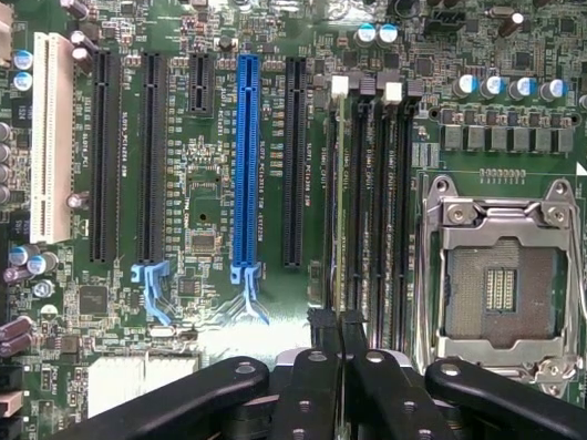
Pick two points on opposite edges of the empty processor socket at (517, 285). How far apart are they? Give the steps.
Physical span ≈ 7.7 cm
Endpoints: (420, 282), (581, 288)
Apparent span = sqrt((581 - 420)^2 + (288 - 282)^2) = 161 px
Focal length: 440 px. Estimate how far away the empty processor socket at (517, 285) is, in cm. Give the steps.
Distance = focal length * physical span / apparent span = 440 * 7.7 / 161 = 21.0 cm
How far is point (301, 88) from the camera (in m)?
0.191
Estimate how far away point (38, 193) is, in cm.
17.7
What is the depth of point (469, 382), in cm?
9.5
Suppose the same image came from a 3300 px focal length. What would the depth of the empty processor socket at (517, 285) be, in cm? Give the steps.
Distance = focal length * physical span / apparent span = 3300 * 7.7 / 161 = 157.8 cm
